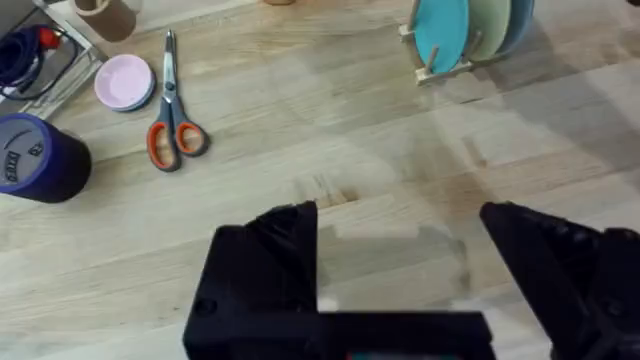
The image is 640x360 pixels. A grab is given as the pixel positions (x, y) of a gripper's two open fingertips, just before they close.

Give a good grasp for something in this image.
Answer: [[106, 109], [150, 62]]

